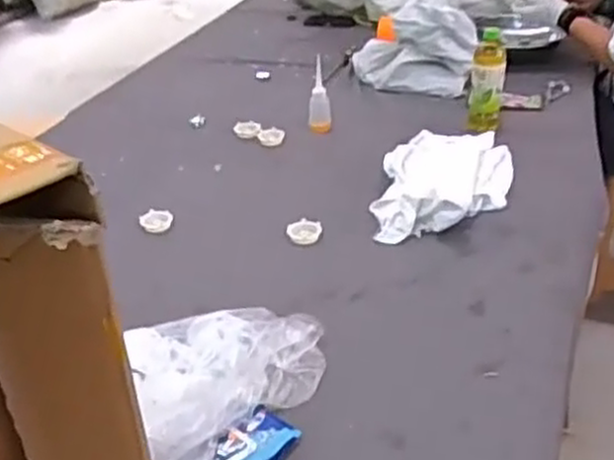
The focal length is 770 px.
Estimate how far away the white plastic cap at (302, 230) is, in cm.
131.9
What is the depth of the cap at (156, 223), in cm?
138.3
